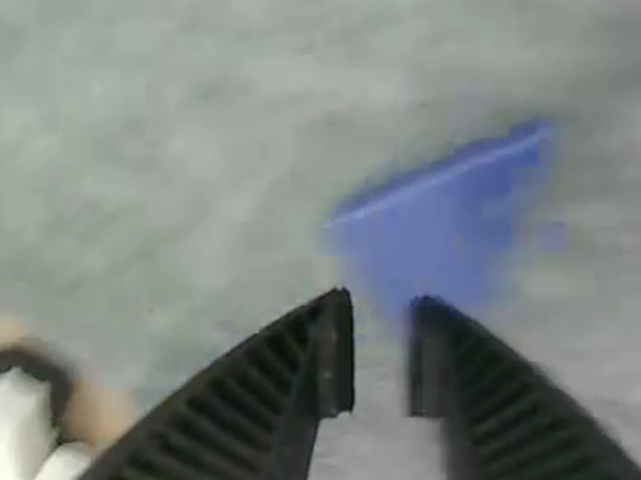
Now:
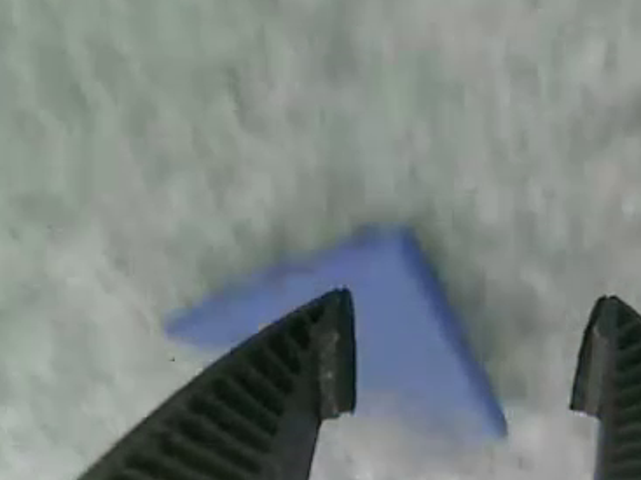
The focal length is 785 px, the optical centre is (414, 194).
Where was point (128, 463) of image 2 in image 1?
on the gripper
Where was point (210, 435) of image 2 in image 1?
on the gripper
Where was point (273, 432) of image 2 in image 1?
on the gripper
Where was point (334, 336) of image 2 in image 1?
on the gripper
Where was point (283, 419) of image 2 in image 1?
on the gripper
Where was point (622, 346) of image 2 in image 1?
on the gripper
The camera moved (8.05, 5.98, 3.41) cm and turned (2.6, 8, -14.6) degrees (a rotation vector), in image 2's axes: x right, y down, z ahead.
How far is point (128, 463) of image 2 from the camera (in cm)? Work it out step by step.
In image 1: it moves with the camera, so can't triangulate
Estimated depth ≈ 8.9 cm
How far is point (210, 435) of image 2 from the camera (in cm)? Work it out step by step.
In image 1: it moves with the camera, so can't triangulate
Estimated depth ≈ 9.5 cm
